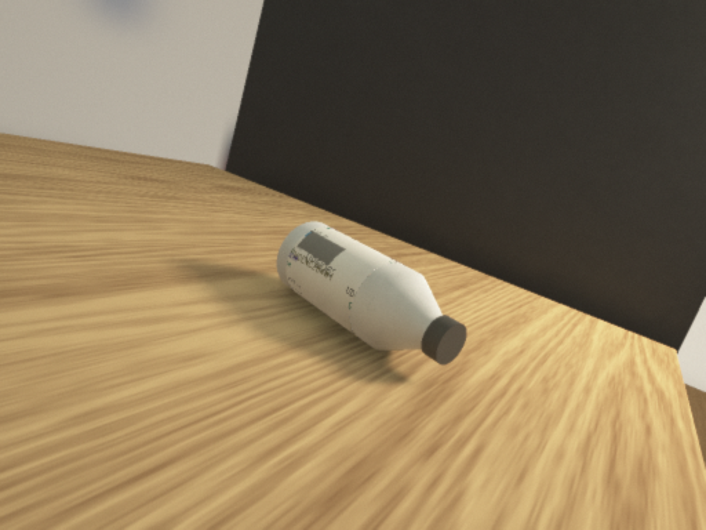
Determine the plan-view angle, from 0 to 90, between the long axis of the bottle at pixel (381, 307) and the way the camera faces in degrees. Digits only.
45
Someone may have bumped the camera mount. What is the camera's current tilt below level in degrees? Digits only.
13
